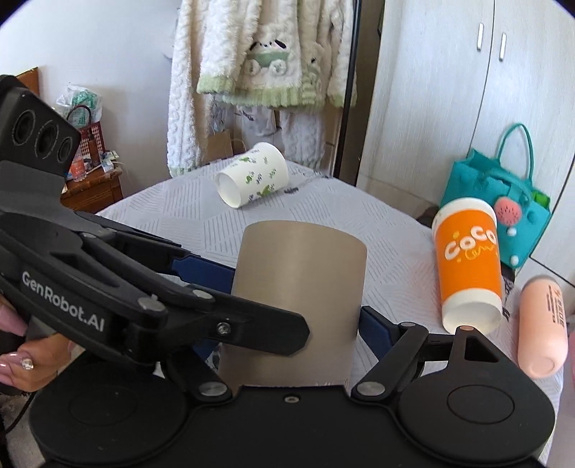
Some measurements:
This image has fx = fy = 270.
Which one is deeper in the image, the teal felt bag near column 499, row 194 or the wardrobe near column 449, row 90?
the wardrobe

The white leaf-print paper cup near column 251, row 175 length (mm)?
approximately 101 mm

Range to the white quilted table near column 179, row 223 (mm)?
approximately 313 mm

